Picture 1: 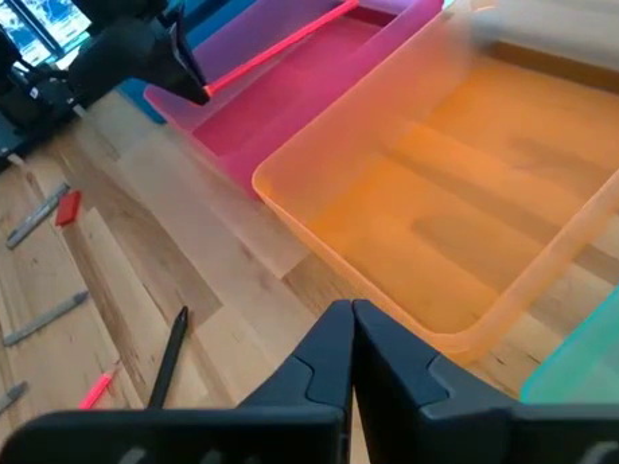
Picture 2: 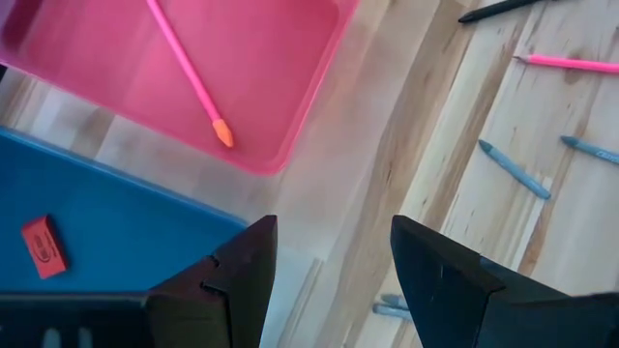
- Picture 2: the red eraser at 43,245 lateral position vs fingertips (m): left 0.233
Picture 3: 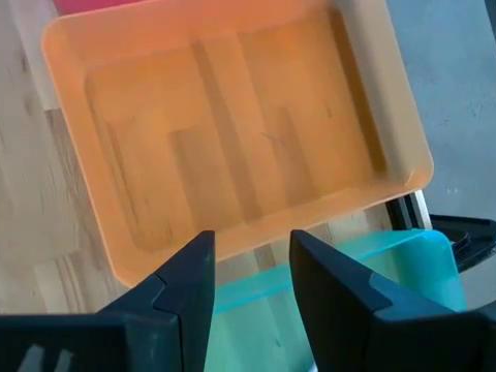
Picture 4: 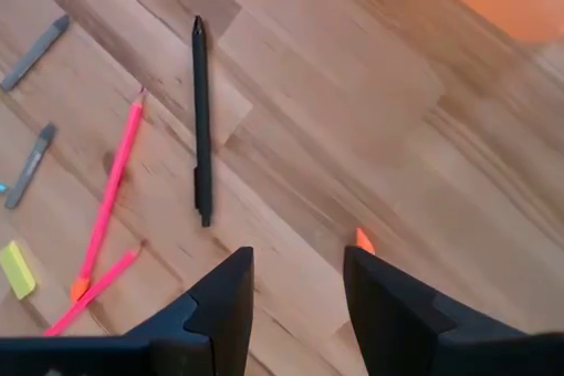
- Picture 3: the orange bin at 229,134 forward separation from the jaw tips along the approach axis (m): 0.206
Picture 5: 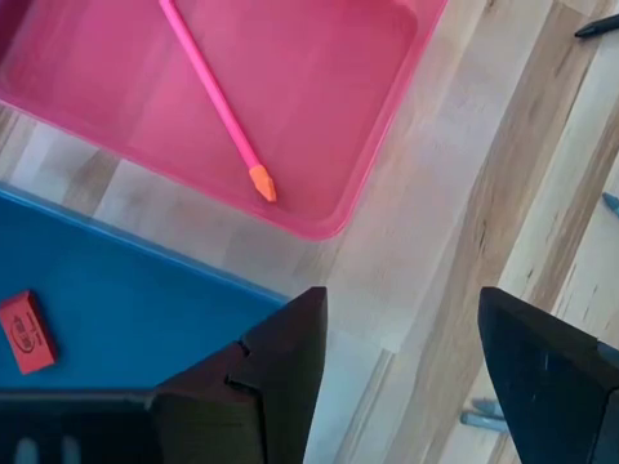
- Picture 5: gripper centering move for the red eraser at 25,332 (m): left 0.229 / down 0.090
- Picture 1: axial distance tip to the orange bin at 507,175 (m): 0.219
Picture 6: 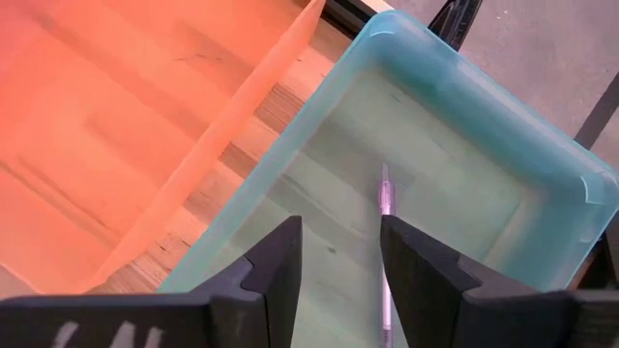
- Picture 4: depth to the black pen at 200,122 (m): 0.253
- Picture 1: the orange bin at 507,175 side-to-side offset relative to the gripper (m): right 0.130
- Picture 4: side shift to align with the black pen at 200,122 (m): left 0.060
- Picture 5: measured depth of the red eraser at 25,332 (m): 0.260
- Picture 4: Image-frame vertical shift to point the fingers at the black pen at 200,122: up
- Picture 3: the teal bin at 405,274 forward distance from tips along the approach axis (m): 0.178
